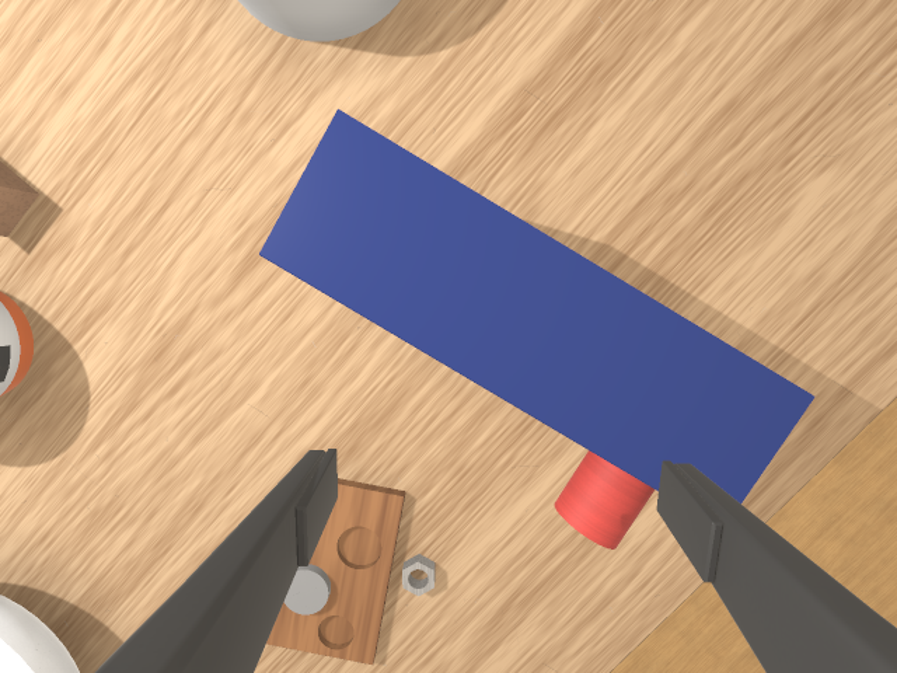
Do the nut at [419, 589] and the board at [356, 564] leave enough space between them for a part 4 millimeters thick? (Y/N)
Y
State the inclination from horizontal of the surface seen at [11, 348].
Approx. 81°
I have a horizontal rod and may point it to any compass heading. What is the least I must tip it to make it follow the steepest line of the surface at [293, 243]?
Approx. 0°
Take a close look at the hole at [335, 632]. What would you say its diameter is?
Approx. 23 millimeters
